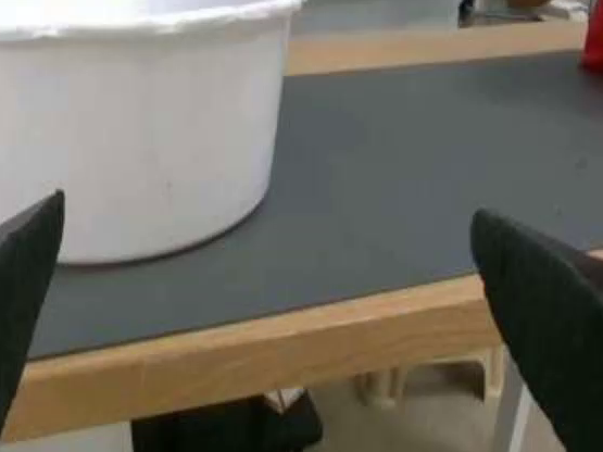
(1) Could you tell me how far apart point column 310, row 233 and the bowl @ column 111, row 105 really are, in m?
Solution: around 0.125 m
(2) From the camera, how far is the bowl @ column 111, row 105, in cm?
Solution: around 23.8 cm
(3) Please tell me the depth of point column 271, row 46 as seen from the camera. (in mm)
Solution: around 283 mm
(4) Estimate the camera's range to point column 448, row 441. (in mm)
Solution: around 1350 mm
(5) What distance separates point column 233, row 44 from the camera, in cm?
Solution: around 25.9 cm
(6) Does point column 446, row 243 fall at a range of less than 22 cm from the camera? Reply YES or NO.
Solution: NO
